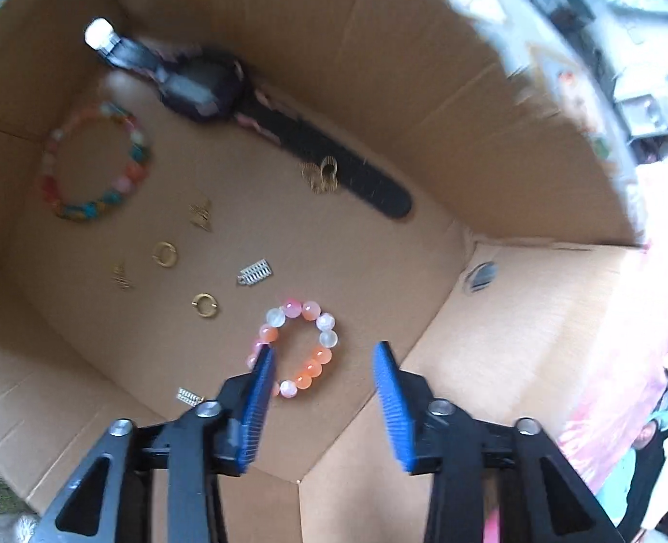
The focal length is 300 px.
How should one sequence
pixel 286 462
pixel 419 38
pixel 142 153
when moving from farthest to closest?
pixel 286 462 > pixel 142 153 > pixel 419 38

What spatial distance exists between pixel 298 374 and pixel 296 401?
0.054 feet

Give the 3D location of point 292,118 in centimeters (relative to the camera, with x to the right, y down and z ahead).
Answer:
(-2.0, -7.5, 13.0)

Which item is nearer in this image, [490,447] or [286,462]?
[490,447]

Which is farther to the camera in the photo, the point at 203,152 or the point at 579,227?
the point at 203,152

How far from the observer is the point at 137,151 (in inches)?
4.67

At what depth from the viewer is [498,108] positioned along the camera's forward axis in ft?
0.206

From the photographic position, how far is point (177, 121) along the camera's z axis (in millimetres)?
121

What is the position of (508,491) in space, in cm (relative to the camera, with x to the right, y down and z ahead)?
(4.6, 5.6, 5.0)

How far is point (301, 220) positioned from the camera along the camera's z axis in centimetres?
13.9

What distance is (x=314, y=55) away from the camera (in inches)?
3.48

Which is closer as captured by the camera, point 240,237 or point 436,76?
point 436,76

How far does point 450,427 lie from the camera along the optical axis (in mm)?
68

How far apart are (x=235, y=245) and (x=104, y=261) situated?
76mm

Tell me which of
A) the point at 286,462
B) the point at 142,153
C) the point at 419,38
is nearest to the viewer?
the point at 419,38

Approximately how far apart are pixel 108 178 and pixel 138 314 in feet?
0.244

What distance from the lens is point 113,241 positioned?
0.122 meters

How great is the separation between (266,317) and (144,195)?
88mm

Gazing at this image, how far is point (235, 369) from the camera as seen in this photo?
140 millimetres

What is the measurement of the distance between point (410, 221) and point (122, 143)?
160mm

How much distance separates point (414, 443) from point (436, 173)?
0.102 meters

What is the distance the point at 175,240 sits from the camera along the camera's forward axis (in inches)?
5.06

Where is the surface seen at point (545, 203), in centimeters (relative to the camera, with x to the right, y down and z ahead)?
(7.2, -2.4, 8.0)
